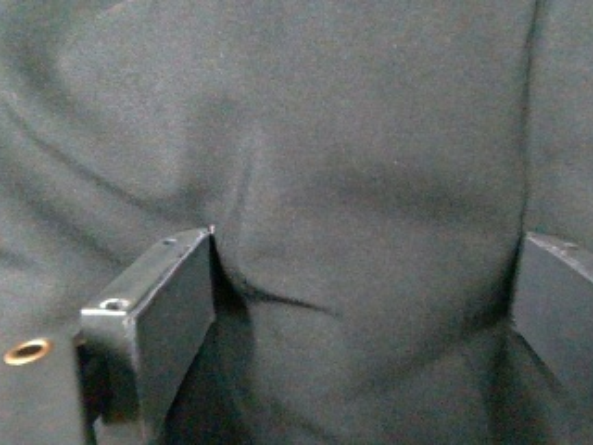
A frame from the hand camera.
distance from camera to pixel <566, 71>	0.09 m.
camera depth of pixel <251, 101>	0.10 m.
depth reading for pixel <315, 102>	0.10 m.
